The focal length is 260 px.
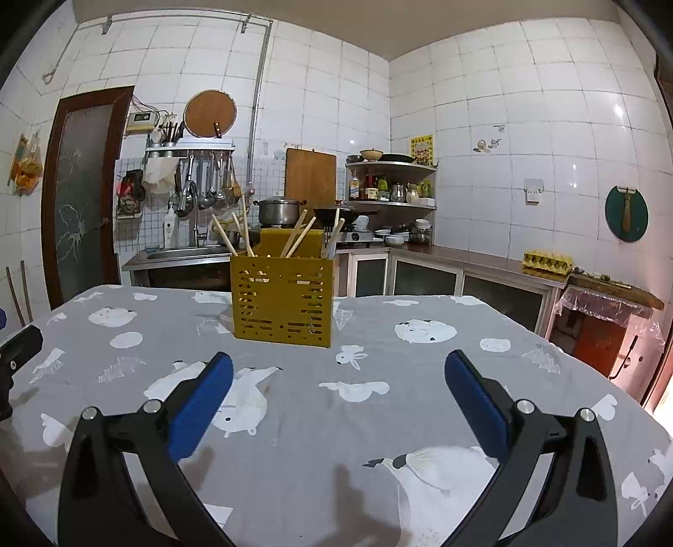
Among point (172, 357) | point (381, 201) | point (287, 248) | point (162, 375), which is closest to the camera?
point (162, 375)

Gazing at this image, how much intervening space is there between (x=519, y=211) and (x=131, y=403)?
1.985 m

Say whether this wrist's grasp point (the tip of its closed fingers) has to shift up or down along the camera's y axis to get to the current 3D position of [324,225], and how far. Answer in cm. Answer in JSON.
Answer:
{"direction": "up", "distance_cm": 37.3}

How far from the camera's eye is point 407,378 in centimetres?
29.5

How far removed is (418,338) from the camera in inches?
15.83

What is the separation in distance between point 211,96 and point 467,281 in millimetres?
1995

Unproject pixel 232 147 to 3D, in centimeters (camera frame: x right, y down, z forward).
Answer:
(-68.0, -82.9, 143.1)

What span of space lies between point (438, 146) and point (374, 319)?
6.479ft

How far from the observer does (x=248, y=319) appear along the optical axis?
0.376 metres

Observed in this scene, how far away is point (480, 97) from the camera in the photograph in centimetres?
142.9

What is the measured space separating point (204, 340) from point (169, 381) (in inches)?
4.52

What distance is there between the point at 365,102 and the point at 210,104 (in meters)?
1.416

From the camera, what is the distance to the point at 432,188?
1.967 m

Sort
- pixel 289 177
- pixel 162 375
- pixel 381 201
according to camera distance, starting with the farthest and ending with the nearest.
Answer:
pixel 381 201, pixel 289 177, pixel 162 375

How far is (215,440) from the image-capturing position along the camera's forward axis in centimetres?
17.8

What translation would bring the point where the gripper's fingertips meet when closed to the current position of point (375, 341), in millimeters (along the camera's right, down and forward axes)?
(59, 64, 264)

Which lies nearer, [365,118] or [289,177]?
[289,177]

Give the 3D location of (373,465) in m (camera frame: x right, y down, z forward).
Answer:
(0.029, 0.154, 0.168)

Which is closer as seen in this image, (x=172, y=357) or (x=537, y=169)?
(x=172, y=357)

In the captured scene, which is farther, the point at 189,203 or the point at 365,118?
the point at 365,118

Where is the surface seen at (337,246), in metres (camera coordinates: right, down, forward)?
(0.003, -0.179, 1.545)

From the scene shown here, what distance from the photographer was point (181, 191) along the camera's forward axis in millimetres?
1343

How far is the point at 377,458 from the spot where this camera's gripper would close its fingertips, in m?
0.129

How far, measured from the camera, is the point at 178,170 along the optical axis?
129.2 cm

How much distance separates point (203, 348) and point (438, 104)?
239.1 centimetres

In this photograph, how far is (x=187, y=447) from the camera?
6.1 cm

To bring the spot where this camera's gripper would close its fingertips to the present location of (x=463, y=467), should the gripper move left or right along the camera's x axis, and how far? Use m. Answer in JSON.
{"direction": "right", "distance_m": 0.104}
